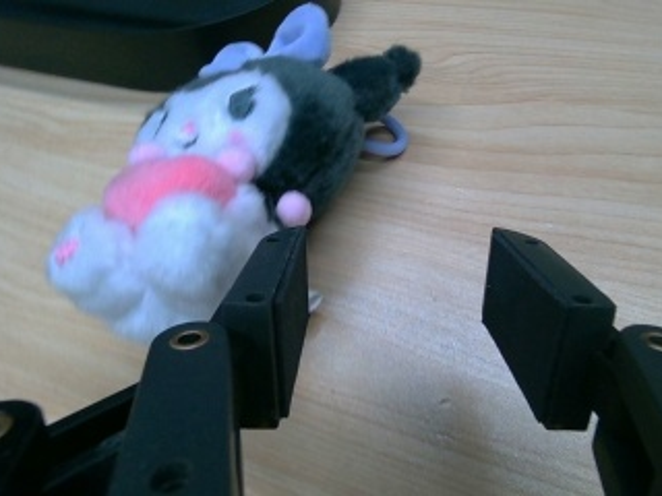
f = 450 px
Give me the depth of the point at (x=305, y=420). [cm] Roughly 12.2 cm from the viewpoint.
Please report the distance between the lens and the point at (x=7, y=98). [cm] That's 23.2 cm.
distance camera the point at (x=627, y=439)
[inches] Close to 2.4 in.
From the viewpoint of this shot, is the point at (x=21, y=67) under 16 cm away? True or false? False.
